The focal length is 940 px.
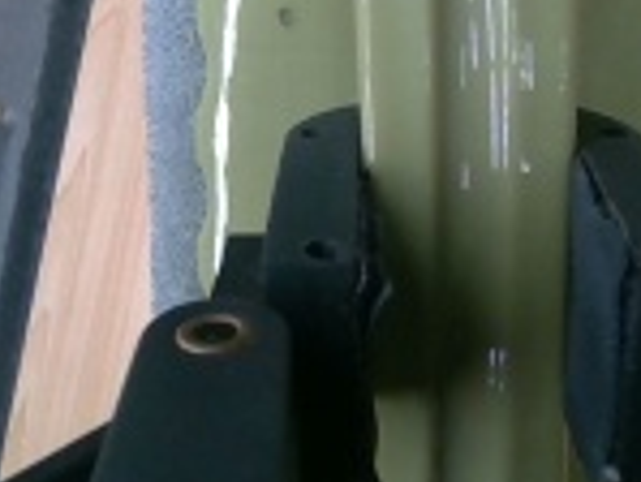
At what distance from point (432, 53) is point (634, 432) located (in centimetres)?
3.8

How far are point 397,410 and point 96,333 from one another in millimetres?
397

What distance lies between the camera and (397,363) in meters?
0.093

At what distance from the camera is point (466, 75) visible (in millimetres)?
87

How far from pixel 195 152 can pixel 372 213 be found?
3.7 cm

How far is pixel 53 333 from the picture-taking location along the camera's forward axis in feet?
1.620

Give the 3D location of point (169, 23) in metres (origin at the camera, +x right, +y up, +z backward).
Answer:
(-0.019, 0.028, -0.119)

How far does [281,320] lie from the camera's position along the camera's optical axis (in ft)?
0.242

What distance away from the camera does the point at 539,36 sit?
0.086 meters

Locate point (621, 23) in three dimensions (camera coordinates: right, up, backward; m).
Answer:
(0.034, 0.024, -0.101)

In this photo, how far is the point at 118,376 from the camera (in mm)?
463

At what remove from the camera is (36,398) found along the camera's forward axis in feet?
1.655

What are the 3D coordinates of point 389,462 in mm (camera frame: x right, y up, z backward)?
(7, -22, -96)

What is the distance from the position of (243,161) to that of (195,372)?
46mm

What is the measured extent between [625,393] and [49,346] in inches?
17.65

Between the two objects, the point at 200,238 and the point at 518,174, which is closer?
the point at 518,174

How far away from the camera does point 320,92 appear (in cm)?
10.2

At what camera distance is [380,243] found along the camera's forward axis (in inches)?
3.55
